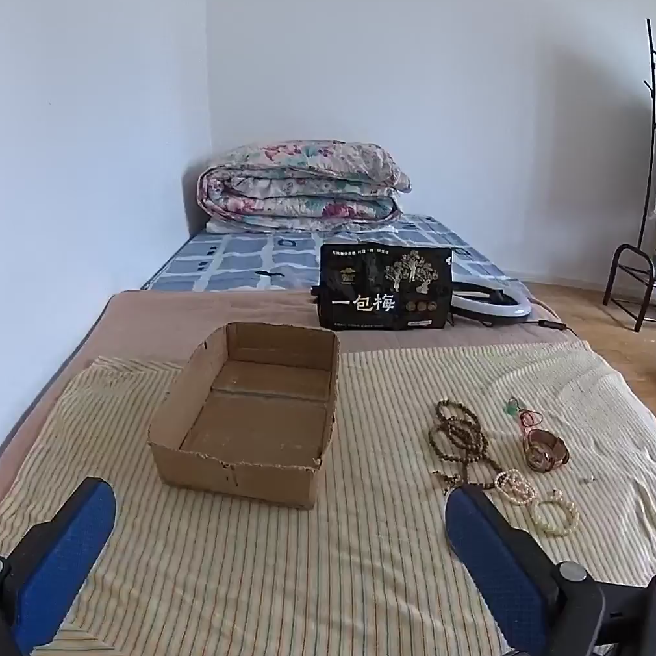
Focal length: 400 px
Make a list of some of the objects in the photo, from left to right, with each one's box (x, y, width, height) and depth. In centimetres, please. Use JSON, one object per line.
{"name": "brown cardboard box", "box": [149, 322, 189, 186], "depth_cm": 48.9}
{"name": "folded floral quilt", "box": [197, 140, 213, 93], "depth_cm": 127.7}
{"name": "black snack bag", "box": [312, 242, 140, 88], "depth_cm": 65.6}
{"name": "brown bead necklace", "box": [427, 399, 76, 92], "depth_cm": 44.2}

